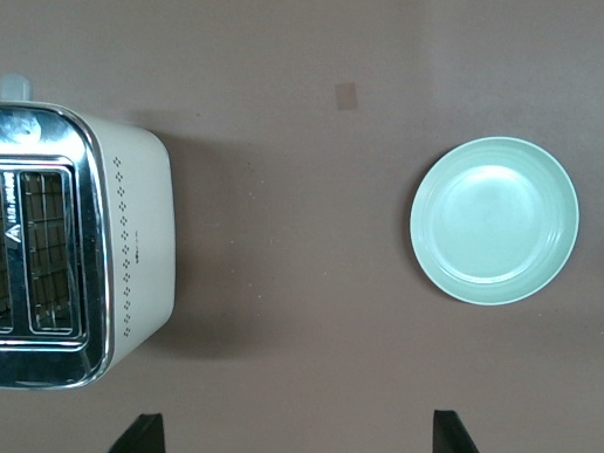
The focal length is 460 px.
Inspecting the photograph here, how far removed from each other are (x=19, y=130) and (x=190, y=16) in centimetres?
25.4

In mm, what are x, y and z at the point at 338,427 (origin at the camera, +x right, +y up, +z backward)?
(49, -266, -583)

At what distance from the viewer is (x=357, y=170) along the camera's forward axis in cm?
54.8

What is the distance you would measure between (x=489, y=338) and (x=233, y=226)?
35.3 cm

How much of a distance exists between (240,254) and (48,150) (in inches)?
9.71

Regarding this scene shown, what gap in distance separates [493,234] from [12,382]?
0.52 metres

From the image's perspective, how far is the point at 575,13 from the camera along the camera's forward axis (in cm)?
51.4

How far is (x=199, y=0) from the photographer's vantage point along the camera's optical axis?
0.54m

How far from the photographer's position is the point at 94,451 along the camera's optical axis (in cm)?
60.9

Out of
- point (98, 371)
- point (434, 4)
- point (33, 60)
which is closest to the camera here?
point (98, 371)

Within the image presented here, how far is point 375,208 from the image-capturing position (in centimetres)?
55.2

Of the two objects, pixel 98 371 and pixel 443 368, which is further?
pixel 443 368

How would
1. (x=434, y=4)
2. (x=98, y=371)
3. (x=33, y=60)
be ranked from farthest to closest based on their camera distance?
(x=33, y=60) → (x=434, y=4) → (x=98, y=371)

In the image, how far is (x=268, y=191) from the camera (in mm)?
558

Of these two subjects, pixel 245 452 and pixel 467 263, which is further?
pixel 245 452

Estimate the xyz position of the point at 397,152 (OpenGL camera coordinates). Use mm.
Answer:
(115, 88, -543)

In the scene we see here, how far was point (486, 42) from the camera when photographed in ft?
1.72

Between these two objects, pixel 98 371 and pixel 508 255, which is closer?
pixel 98 371

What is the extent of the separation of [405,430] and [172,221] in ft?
1.31

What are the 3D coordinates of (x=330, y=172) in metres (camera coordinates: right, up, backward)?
(0.035, 0.064, -0.551)

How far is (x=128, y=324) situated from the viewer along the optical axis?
43.1cm

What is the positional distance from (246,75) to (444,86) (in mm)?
233

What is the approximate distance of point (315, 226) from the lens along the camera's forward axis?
1.833 ft
